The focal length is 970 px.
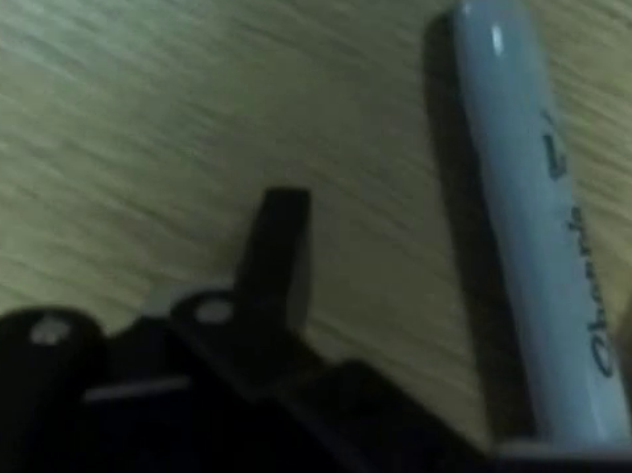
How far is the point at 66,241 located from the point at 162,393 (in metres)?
0.056

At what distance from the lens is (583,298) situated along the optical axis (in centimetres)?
16.5

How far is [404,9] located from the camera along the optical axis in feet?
0.563

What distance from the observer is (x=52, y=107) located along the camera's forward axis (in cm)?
16.2

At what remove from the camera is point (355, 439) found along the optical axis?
91 mm

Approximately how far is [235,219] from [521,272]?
0.050 metres

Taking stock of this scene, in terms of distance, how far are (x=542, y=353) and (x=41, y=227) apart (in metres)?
0.087

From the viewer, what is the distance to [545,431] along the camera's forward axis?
6.72 inches

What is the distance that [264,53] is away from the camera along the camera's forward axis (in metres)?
0.168

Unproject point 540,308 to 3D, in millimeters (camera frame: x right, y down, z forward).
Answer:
(38, 12, 166)

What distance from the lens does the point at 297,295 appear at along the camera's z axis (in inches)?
5.57

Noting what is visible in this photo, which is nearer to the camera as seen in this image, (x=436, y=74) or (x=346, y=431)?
(x=346, y=431)

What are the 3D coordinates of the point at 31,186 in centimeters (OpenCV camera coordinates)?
(-4.8, -0.9, 16.2)

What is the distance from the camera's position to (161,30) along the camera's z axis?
16.4cm

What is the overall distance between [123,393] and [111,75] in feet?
0.224

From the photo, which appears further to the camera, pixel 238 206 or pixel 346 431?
pixel 238 206

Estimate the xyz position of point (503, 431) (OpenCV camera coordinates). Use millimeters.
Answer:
(34, 35, 181)

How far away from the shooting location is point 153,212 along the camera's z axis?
0.166 m

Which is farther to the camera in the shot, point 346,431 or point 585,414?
point 585,414

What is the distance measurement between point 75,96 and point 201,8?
26mm
